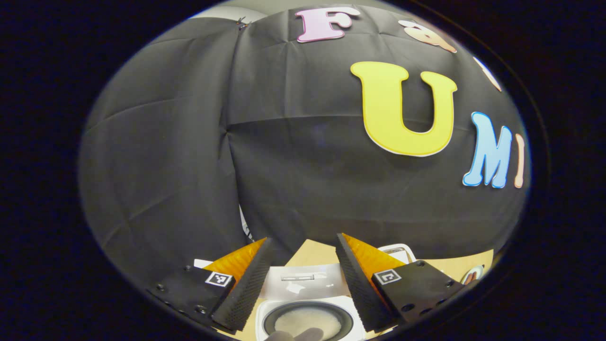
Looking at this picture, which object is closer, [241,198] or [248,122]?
[248,122]

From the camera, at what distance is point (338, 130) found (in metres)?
0.449

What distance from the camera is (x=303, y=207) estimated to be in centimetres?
59.2

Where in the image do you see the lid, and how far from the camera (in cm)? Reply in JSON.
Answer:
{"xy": [303, 280], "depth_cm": 10.4}

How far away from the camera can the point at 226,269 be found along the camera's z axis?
0.075 meters

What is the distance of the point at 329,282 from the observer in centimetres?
10.1

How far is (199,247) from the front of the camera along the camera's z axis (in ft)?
1.596

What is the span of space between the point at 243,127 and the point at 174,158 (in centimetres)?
32.4

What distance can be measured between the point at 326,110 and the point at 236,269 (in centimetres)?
48.6

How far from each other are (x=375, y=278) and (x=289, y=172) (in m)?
0.523

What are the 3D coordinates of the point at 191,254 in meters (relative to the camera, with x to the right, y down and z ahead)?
(-0.508, 0.421, 0.440)

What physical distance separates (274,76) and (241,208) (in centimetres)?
73.7

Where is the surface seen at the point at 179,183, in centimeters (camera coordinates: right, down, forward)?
(-46.6, 4.9, 42.5)

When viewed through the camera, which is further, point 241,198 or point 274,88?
point 241,198

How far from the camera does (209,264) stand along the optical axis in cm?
7.6

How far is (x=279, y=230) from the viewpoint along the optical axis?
0.709m

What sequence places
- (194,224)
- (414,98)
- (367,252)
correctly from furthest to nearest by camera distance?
(194,224) > (414,98) > (367,252)

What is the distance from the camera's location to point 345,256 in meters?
0.105
